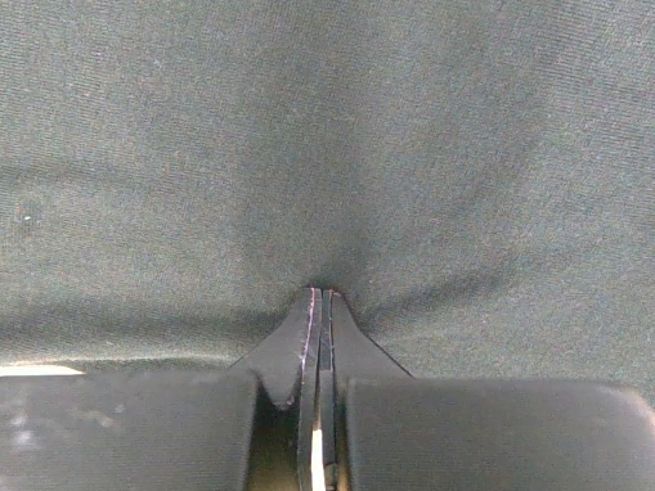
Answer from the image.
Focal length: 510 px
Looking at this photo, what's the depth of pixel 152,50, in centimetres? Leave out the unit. 12.5
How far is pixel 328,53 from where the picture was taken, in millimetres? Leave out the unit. 123
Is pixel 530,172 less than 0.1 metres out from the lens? No.
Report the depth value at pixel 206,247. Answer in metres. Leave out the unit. 0.146
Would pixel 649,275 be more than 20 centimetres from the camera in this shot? No.
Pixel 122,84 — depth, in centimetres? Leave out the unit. 12.9
